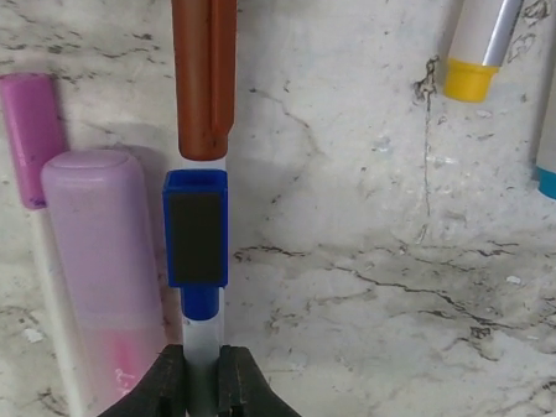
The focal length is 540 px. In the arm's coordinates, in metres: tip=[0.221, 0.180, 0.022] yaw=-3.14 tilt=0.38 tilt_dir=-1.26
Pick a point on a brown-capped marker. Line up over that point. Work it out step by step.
Brown-capped marker: pixel (204, 63)
Where the gripper would land: (213, 330)
Gap right in the picture: about 0.002 m
Gap up in the picture: about 0.077 m
Picture right, in the arm's axes = (cos(yaw), sin(yaw)) = (cos(-3.14), sin(-3.14)) = (-1.000, -0.002)
Picture up, in the arm's axes = (-sin(yaw), cos(yaw)) = (0.002, -1.000)
Move = gap right * picture right + gap up * picture up = 0.002 * (-1.000, -0.002) + 0.077 * (0.002, -1.000) = (-0.002, -0.077) m
Goal = tip + move = (0.221, 0.180) + (-0.002, -0.077) = (0.219, 0.103) m
Distance to move = sqrt((-0.002)^2 + (-0.077)^2) = 0.077 m
Lined up before moving (within 0.02 m)? 0.077 >= 0.02, so no
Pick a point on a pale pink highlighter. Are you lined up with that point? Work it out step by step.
Pale pink highlighter: pixel (98, 236)
Where the gripper would land: (213, 330)
Gap right in the picture: about -0.025 m
Gap up in the picture: about 0.038 m
Picture right, in the arm's axes = (cos(yaw), sin(yaw)) = (cos(-3.14), sin(-3.14)) = (-1.000, -0.002)
Picture up, in the arm's axes = (-sin(yaw), cos(yaw)) = (0.002, -1.000)
Move = gap right * picture right + gap up * picture up = -0.025 * (-1.000, -0.002) + 0.038 * (0.002, -1.000) = (0.025, -0.038) m
Goal = tip + move = (0.221, 0.180) + (0.025, -0.038) = (0.246, 0.142) m
Distance to move = sqrt(0.025^2 + (-0.038)^2) = 0.045 m
Lined up (within 0.02 m)? 0.045 >= 0.02, so no
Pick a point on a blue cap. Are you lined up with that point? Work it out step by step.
Blue cap: pixel (196, 230)
Where the gripper would land: (213, 330)
Gap right in the picture: about 0.001 m
Gap up in the picture: about 0.046 m
Picture right, in the arm's axes = (cos(yaw), sin(yaw)) = (cos(-3.14), sin(-3.14)) = (-1.000, -0.002)
Picture up, in the arm's axes = (-sin(yaw), cos(yaw)) = (0.002, -1.000)
Move = gap right * picture right + gap up * picture up = 0.001 * (-1.000, -0.002) + 0.046 * (0.002, -1.000) = (-0.001, -0.046) m
Goal = tip + move = (0.221, 0.180) + (-0.001, -0.046) = (0.220, 0.134) m
Distance to move = sqrt((-0.001)^2 + (-0.046)^2) = 0.046 m
Lined up (within 0.02 m)? 0.046 >= 0.02, so no
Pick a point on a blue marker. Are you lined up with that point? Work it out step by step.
Blue marker: pixel (202, 342)
Where the gripper would land: (213, 330)
Gap right in the picture: about 0.001 m
Gap up in the picture: about 0.015 m (measured in the arm's xy plane; from this camera angle, the point appears below the landing spot)
Picture right, in the arm's axes = (cos(yaw), sin(yaw)) = (cos(-3.14), sin(-3.14)) = (-1.000, -0.002)
Picture up, in the arm's axes = (-sin(yaw), cos(yaw)) = (0.002, -1.000)
Move = gap right * picture right + gap up * picture up = 0.001 * (-1.000, -0.002) + 0.015 * (0.002, -1.000) = (-0.001, -0.015) m
Goal = tip + move = (0.221, 0.180) + (-0.001, -0.015) = (0.220, 0.165) m
Distance to move = sqrt((-0.001)^2 + (-0.015)^2) = 0.015 m
Lined up (within 0.02 m)? 0.015 < 0.02, so yes
